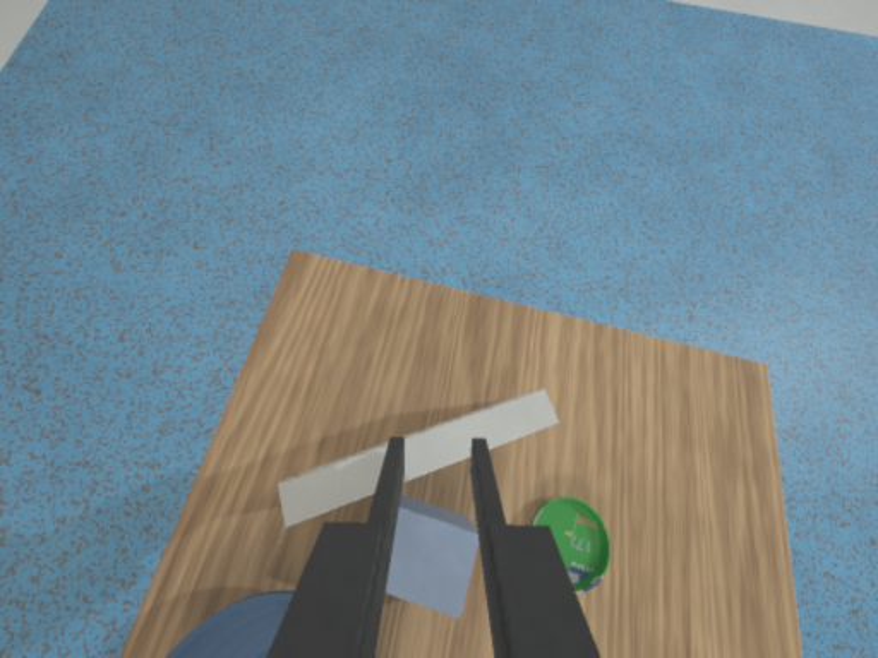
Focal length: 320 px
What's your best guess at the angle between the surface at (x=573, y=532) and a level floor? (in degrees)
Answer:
0 deg
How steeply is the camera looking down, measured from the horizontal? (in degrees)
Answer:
71 deg
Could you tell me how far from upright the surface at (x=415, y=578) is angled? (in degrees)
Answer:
90 deg
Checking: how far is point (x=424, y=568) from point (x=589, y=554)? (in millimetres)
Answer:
124 millimeters
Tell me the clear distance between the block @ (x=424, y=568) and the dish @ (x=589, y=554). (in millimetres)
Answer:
42 millimeters
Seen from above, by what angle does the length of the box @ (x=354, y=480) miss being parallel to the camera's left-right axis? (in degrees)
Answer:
19 deg
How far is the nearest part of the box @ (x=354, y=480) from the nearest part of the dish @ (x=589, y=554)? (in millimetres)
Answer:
54 millimeters
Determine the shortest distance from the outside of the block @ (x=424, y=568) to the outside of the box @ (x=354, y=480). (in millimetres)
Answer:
7 millimeters
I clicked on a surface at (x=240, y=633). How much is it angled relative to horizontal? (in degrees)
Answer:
34 deg
